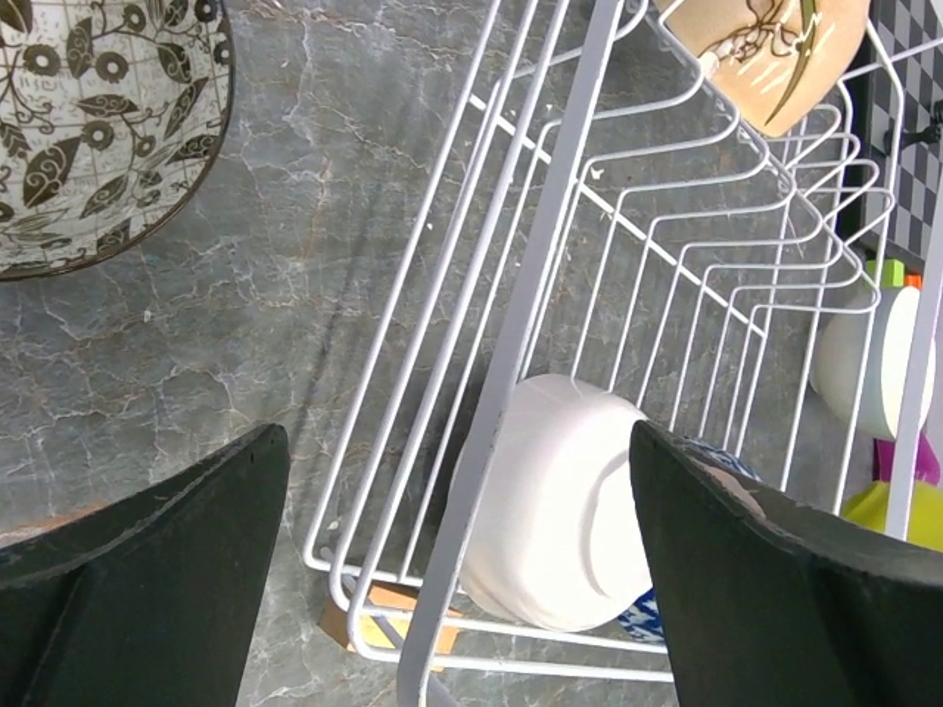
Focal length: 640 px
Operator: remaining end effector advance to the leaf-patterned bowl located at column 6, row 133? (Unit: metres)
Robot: 0.080 metres
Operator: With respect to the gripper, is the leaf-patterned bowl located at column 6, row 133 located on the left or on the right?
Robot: left
